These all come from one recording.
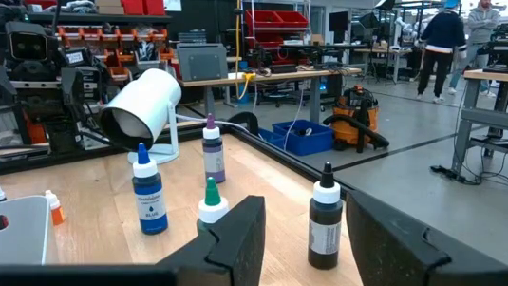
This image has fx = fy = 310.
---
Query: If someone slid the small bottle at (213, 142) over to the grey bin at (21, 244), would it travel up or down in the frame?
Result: Down
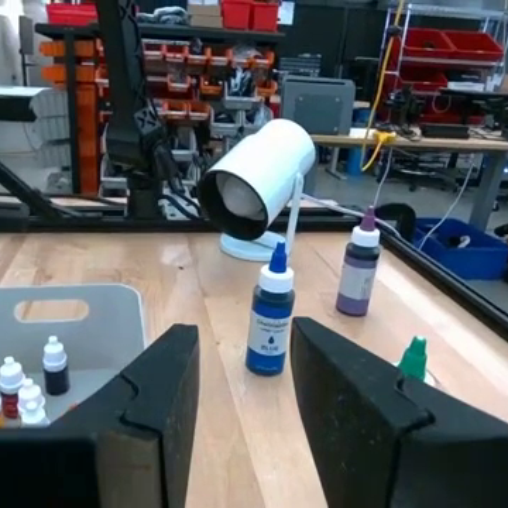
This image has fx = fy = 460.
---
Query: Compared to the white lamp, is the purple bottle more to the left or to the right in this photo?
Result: Right
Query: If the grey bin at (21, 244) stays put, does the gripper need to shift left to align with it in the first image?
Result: Yes
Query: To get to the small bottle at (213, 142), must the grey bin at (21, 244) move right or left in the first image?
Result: Right
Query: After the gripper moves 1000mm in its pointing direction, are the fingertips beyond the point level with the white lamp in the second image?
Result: Yes
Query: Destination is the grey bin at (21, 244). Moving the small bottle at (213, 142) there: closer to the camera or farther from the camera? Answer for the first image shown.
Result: Closer
